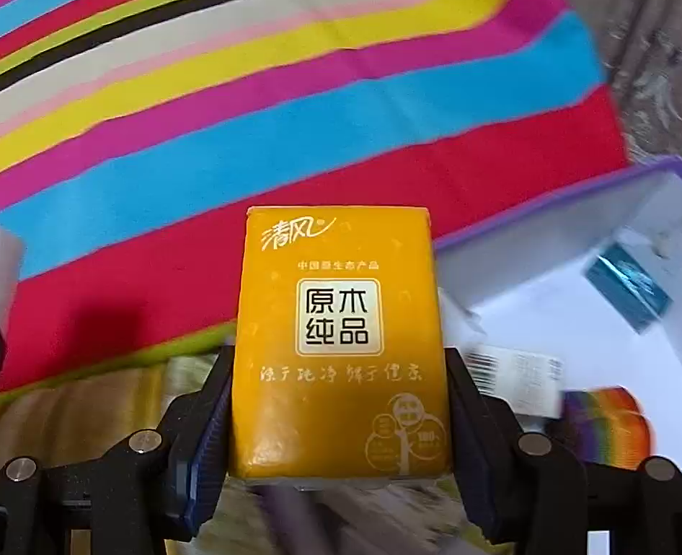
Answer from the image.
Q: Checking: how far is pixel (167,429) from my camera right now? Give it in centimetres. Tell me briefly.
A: Pixel (167,429) appears at a camera distance of 8.2 centimeters.
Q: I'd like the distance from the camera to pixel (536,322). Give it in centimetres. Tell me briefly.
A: The image puts pixel (536,322) at a depth of 29.7 centimeters.
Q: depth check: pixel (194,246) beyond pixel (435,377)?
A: Yep.
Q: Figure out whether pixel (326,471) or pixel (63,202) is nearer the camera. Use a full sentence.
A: Between pixel (63,202) and pixel (326,471), the one closer to the camera is pixel (326,471).
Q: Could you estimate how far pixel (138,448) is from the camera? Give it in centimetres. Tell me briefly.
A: Pixel (138,448) sits 7.4 centimeters from the camera.
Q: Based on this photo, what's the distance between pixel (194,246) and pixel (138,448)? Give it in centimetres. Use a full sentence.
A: The segment joining pixel (194,246) and pixel (138,448) has a length of 15.0 centimeters.
